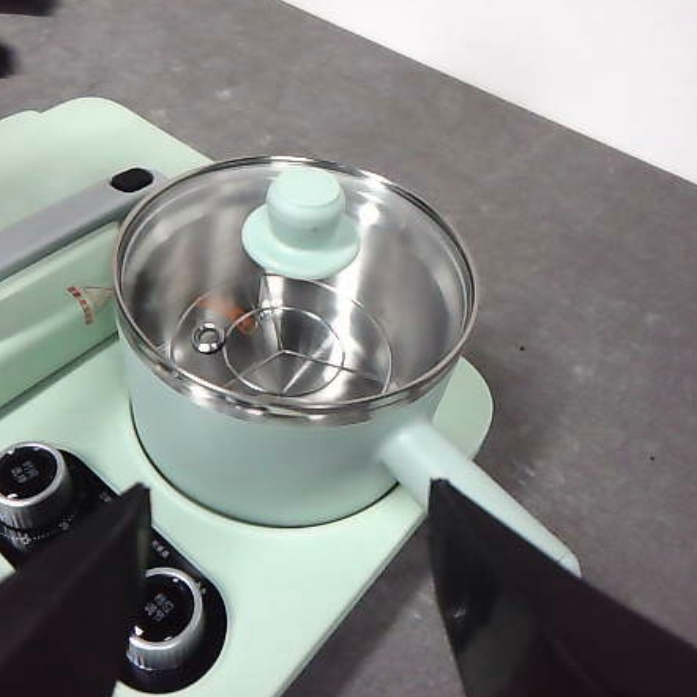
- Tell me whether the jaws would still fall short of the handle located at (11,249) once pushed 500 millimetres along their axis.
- No
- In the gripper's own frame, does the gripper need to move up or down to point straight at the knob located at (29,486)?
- Down
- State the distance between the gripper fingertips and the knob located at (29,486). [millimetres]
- 213 millimetres
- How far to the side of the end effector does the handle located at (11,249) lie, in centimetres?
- Left by 12.6 centimetres
